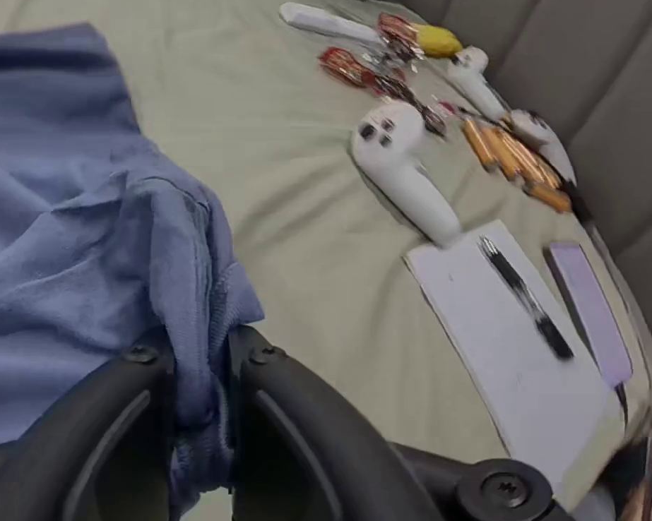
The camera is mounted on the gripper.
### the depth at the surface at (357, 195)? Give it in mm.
about 304 mm

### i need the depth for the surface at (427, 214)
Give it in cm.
about 30.7 cm

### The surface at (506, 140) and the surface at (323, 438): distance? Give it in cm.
about 49.1 cm

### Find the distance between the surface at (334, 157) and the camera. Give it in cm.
about 31.8 cm

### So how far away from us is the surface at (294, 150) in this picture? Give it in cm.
about 30.1 cm

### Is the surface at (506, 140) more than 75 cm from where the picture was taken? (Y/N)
N

